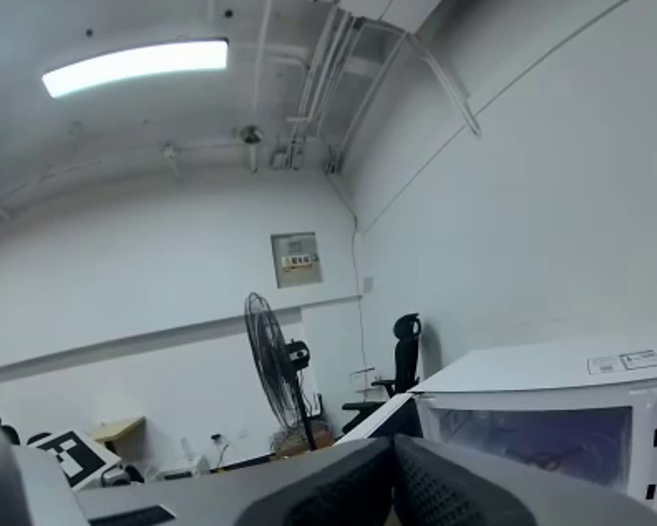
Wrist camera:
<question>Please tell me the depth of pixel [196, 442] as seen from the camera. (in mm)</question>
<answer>About 2254 mm</answer>
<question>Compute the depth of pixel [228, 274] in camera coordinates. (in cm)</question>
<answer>About 270.6 cm</answer>
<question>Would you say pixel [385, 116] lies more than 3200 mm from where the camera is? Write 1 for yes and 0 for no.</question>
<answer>0</answer>
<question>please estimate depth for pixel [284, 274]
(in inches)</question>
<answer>About 110.7 in</answer>
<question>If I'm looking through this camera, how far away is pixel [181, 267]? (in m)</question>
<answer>About 2.635 m</answer>
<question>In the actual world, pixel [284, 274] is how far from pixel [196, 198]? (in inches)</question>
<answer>About 52.7 in</answer>
